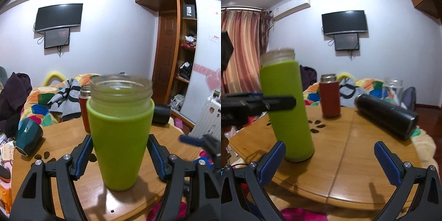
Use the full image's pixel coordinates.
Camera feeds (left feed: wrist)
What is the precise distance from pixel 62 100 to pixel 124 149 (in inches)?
22.35

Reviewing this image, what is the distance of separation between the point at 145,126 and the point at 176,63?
1.581 m

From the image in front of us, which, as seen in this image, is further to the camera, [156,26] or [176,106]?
[156,26]

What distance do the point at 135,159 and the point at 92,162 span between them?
14.7cm

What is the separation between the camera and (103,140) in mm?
85

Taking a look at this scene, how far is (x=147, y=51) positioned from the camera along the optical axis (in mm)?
2063

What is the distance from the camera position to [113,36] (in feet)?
5.192

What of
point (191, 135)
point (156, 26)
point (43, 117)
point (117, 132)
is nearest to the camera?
point (117, 132)

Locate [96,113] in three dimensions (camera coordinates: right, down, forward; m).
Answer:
(-0.011, 0.002, 0.077)

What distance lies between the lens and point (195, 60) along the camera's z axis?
2.940 ft

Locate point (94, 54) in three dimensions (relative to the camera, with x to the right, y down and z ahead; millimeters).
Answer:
(-303, -976, 1622)

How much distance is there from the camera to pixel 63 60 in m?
1.449

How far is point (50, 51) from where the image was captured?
125.1 cm

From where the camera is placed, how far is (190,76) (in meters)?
1.145

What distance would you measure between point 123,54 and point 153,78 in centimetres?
105.0

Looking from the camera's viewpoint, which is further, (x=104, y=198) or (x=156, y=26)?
(x=156, y=26)

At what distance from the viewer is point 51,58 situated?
4.327ft

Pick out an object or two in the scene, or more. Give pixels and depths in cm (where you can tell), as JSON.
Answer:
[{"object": "green cup", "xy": [119, 141], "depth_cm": 8.0}, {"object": "dark teal cup", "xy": [28, 136]}]
